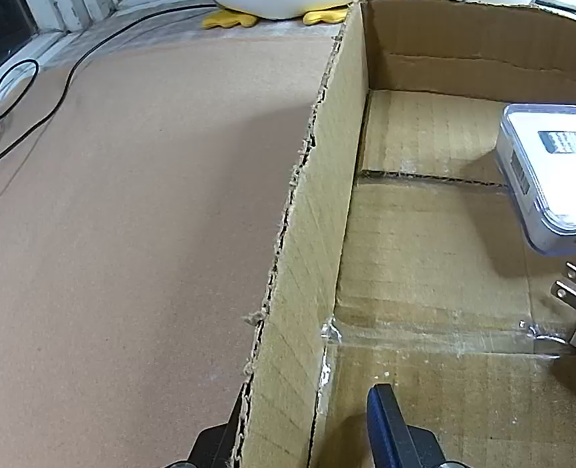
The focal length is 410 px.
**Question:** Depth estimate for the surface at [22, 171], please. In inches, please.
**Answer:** 11

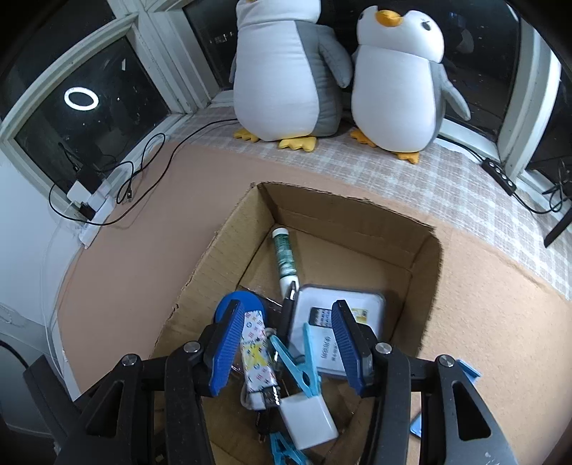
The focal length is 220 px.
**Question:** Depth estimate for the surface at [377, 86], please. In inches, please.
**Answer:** 7

